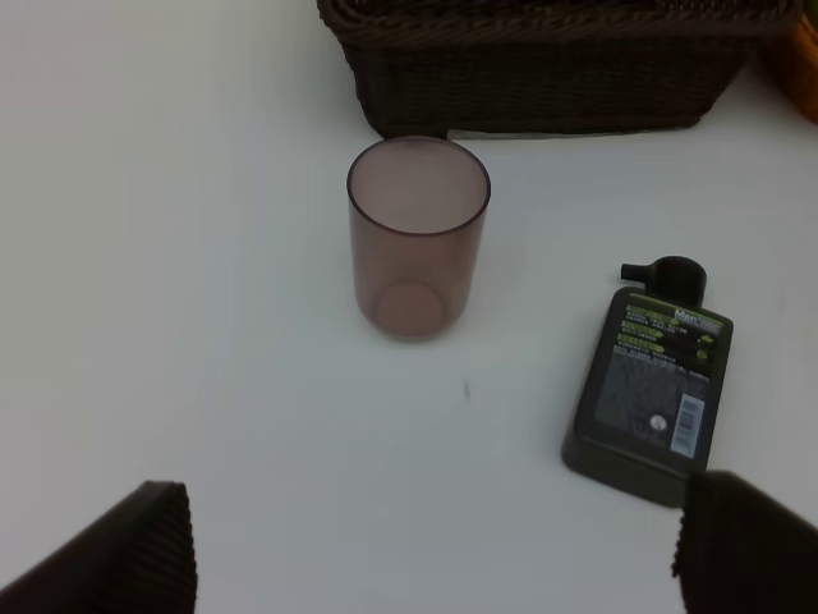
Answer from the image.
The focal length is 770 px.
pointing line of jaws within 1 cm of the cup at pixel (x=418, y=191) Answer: no
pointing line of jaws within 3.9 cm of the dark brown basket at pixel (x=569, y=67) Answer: no
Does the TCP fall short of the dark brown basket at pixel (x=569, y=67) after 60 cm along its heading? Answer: no
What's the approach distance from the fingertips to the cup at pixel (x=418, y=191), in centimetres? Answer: about 30.3 cm
